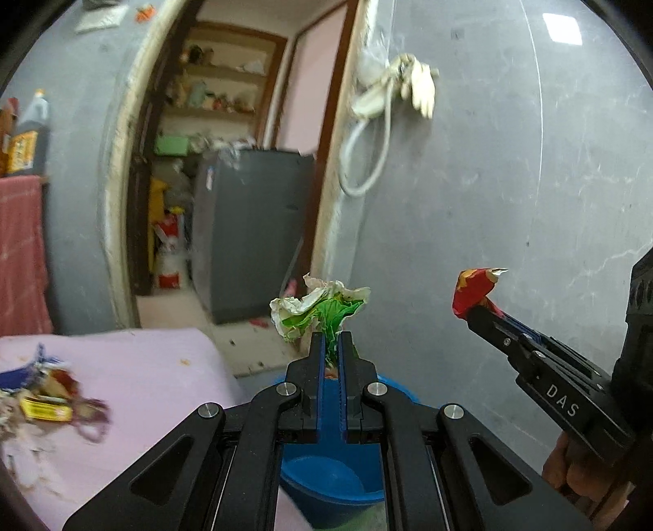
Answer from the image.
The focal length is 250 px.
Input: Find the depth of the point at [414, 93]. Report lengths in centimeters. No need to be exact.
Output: I'd say 54 centimeters.
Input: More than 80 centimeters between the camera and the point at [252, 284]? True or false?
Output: True
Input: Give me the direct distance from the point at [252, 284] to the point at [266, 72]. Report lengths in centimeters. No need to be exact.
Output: roughly 172 centimeters
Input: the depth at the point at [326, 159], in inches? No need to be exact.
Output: 33 inches, roughly.
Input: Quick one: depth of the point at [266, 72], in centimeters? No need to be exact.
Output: Estimated at 149 centimeters.
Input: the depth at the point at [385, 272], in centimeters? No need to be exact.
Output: That's 84 centimeters.
